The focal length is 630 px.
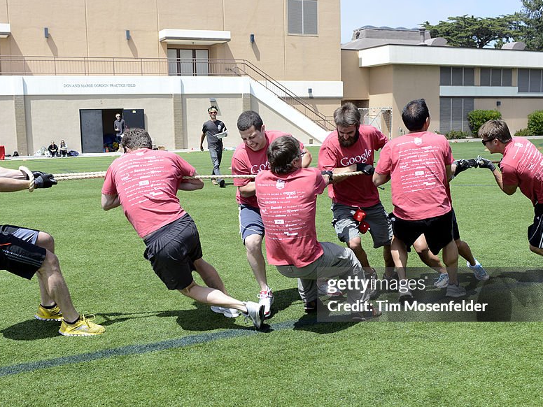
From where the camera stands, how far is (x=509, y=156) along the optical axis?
5764 millimetres

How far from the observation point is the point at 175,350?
467 cm

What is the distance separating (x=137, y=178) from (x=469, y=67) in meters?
48.0

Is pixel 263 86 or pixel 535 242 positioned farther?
pixel 263 86

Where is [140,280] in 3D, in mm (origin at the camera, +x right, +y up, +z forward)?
(-1401, -830, 6726)

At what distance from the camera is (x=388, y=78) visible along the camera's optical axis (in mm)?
46566

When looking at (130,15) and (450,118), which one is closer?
(130,15)

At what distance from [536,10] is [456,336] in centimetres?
8164

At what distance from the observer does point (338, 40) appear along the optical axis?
147 ft

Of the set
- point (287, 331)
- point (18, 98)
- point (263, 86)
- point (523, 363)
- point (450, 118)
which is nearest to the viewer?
point (523, 363)

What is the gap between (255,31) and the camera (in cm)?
4210

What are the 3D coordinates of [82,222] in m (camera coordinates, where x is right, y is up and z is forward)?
(-3.17, -0.31, 10.46)

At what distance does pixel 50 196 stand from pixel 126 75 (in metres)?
25.5

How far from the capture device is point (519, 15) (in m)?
76.2

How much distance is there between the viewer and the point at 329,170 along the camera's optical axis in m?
5.76

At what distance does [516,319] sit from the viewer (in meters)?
5.19

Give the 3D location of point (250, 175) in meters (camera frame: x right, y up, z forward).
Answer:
(-0.19, 0.26, 5.78)

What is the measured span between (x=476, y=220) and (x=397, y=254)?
4700 mm

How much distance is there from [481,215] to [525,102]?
45.7 meters

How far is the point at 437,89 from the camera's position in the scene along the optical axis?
158 ft

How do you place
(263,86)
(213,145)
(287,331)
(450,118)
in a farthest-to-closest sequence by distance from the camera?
(450,118)
(263,86)
(213,145)
(287,331)

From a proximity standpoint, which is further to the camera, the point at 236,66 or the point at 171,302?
the point at 236,66

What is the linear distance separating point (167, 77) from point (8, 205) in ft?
85.8
